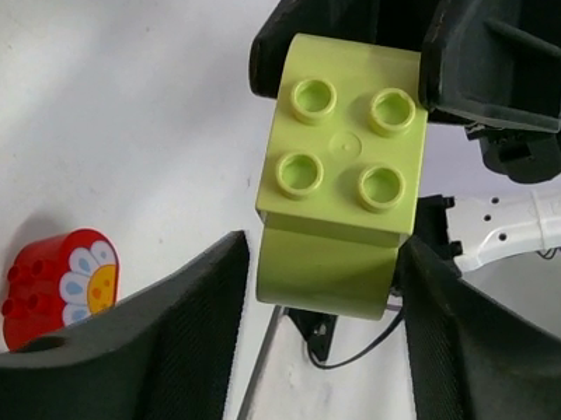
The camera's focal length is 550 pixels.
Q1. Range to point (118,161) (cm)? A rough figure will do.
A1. 37 cm.

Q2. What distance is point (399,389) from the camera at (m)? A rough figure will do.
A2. 0.75 m.

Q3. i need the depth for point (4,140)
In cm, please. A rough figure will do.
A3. 30 cm.

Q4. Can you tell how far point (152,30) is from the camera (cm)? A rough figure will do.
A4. 43 cm.

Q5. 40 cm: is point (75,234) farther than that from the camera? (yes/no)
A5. No.

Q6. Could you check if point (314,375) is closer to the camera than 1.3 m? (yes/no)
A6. Yes.

